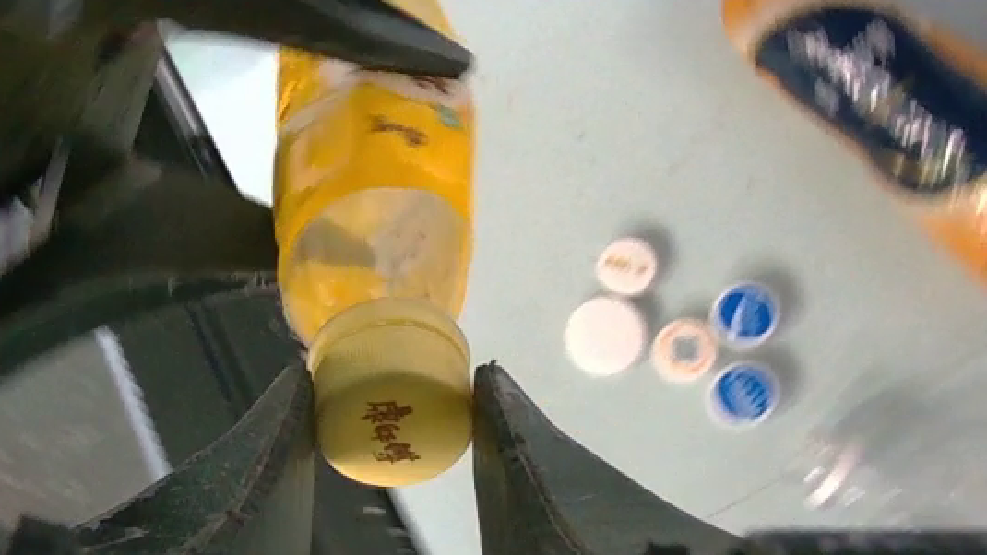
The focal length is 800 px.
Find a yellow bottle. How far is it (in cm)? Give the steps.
Pixel: (373, 166)
Endpoints: (278, 267), (466, 269)
Size in pixels = sqrt((466 - 278)^2 + (269 - 267)^2) = 188 px
True size: about 4.1 cm
Depth = focal length * true size / size in pixels = 800 * 4.1 / 188 = 17.4 cm
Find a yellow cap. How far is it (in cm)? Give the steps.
Pixel: (390, 347)
Endpoints: (385, 299), (396, 485)
Size in pixels = sqrt((396 - 385)^2 + (485 - 299)^2) = 186 px
True size: about 3.3 cm
Depth = focal length * true size / size in pixels = 800 * 3.3 / 186 = 14.2 cm
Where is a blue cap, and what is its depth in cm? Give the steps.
Pixel: (742, 318)
Endpoints: (721, 339), (770, 291)
Size in pixels = sqrt((770 - 721)^2 + (339 - 291)^2) = 69 px
True size: about 3.1 cm
Depth = focal length * true size / size in pixels = 800 * 3.1 / 69 = 35.9 cm
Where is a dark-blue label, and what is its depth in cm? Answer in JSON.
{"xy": [938, 133], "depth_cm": 31.4}
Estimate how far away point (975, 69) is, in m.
0.312
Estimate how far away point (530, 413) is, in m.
0.114
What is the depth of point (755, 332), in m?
0.366
